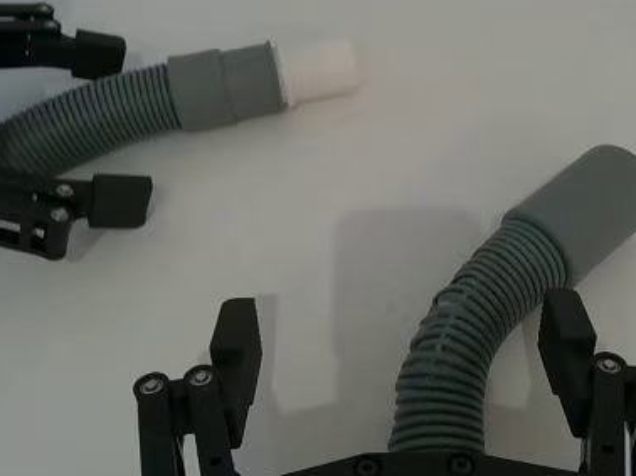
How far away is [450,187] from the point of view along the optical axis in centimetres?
19.8

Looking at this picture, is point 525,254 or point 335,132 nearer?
point 525,254

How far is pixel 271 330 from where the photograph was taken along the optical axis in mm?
183

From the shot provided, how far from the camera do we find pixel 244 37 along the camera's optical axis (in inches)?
9.73

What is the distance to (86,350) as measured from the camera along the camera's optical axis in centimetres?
19.0

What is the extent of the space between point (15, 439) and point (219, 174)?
3.73 inches

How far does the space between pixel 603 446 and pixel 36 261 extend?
0.552ft

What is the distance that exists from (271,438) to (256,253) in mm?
55

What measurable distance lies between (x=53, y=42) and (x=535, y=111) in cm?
16.0

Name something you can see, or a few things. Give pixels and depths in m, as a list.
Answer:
- plain hollow cuff [599, 209]: 0.162 m

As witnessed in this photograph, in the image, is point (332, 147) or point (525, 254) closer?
point (525, 254)

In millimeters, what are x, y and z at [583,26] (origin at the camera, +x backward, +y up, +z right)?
(-223, 74, 93)

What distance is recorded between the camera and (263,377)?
0.176 m

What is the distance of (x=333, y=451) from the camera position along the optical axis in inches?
6.40

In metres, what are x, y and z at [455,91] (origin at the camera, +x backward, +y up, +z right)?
(-0.217, 0.049, 0.046)

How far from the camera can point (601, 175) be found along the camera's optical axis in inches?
6.58

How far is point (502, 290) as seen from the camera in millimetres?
157

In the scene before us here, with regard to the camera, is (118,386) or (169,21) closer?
(118,386)
